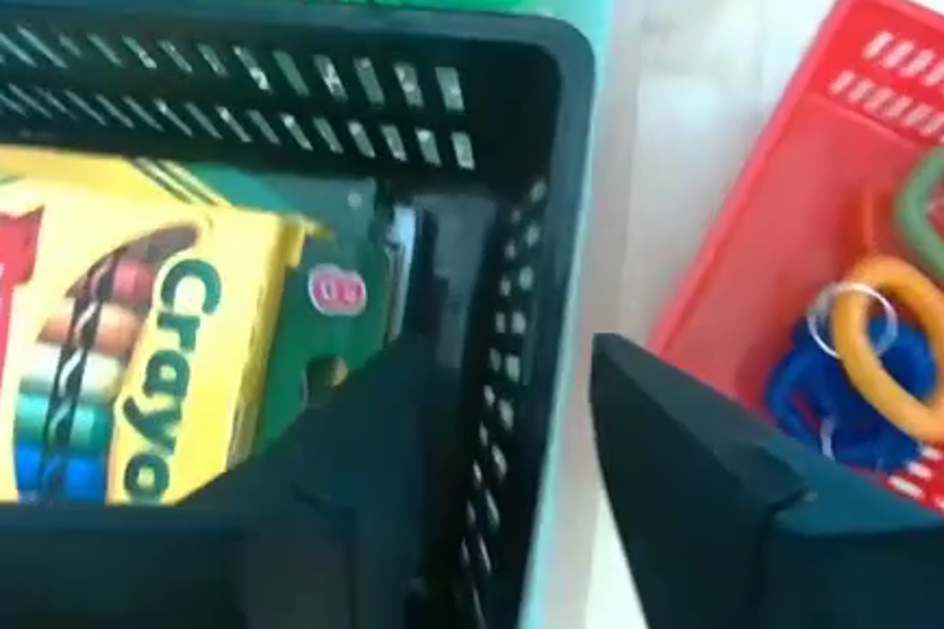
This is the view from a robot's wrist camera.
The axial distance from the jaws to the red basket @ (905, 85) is 153 mm.
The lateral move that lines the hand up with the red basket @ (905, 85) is 152 mm right.
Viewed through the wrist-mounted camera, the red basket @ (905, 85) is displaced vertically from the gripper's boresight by 24 mm up.
